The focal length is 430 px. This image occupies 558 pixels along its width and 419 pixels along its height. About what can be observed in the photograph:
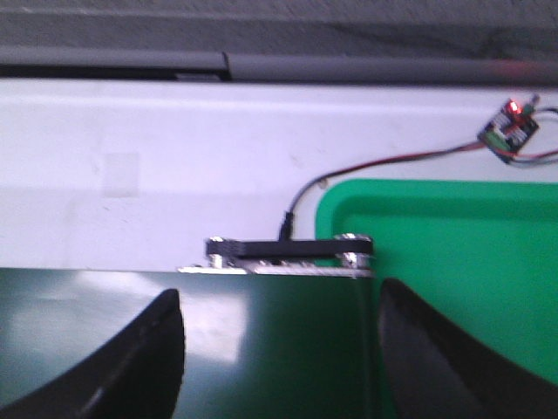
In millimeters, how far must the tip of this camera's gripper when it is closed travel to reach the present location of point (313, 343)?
158

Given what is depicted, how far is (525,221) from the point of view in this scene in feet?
1.141

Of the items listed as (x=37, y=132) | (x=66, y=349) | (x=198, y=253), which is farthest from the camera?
(x=37, y=132)

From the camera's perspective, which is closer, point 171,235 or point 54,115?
point 171,235

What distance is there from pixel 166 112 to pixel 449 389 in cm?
35.3

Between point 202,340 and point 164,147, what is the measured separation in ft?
0.584

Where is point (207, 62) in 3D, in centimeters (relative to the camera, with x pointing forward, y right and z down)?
(37.9, -6.1, -12.0)

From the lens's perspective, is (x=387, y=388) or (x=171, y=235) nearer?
(x=387, y=388)

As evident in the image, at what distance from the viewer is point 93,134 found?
37.7 centimetres

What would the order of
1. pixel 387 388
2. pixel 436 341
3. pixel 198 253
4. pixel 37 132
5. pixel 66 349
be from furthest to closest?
1. pixel 37 132
2. pixel 198 253
3. pixel 387 388
4. pixel 66 349
5. pixel 436 341

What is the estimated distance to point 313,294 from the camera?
270 millimetres

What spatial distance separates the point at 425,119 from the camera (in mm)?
377

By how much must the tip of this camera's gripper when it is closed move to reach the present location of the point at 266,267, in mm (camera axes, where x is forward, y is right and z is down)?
(160, -10, 12)

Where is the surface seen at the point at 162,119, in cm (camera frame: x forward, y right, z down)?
(38.1, -10.1, -7.1)

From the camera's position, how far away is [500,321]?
33.1cm

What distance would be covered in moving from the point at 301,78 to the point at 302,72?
11 mm

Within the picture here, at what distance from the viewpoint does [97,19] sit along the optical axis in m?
0.305

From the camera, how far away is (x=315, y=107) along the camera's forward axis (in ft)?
1.257

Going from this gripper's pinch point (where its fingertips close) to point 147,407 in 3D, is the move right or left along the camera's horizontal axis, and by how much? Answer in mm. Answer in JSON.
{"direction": "left", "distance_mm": 28}

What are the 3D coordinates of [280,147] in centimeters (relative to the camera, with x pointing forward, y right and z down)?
(37.2, 0.3, -4.5)

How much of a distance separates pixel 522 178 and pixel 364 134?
5.27 inches

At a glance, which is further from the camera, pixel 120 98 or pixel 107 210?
pixel 120 98

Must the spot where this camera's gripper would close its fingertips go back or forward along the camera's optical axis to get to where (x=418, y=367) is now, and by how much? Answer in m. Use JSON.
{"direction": "back", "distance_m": 0.030}

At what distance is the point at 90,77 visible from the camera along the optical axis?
0.397 m

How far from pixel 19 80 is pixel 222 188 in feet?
0.705

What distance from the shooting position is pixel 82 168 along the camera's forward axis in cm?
36.7

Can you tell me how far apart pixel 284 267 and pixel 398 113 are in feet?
0.614
